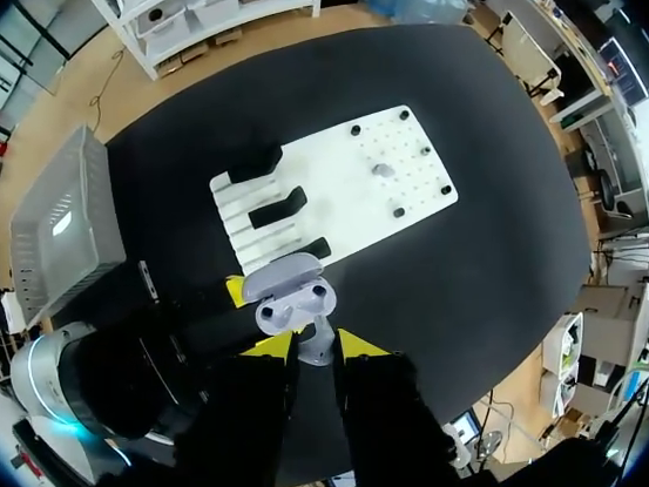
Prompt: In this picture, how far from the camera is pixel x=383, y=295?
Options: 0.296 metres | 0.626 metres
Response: 0.296 metres

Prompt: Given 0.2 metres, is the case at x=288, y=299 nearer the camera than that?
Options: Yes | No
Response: Yes

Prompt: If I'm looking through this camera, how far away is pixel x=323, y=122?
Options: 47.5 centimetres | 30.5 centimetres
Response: 30.5 centimetres

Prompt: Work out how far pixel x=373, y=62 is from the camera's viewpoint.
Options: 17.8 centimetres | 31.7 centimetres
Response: 31.7 centimetres

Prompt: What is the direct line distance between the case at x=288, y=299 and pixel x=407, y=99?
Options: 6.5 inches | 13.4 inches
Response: 13.4 inches

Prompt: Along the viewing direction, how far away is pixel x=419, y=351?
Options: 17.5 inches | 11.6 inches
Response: 11.6 inches

